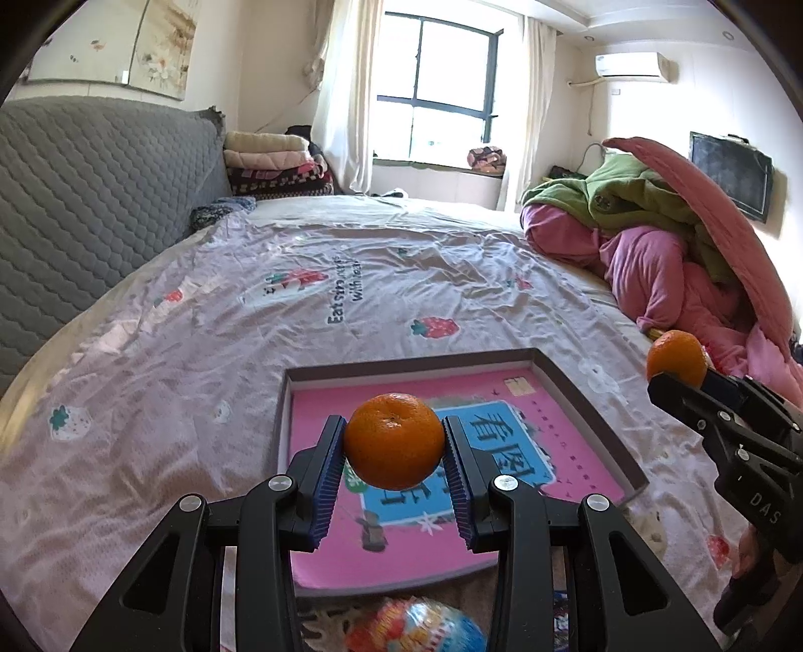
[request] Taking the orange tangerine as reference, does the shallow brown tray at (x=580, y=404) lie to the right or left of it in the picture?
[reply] right
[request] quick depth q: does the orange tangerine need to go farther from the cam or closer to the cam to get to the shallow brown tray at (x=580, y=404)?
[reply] farther
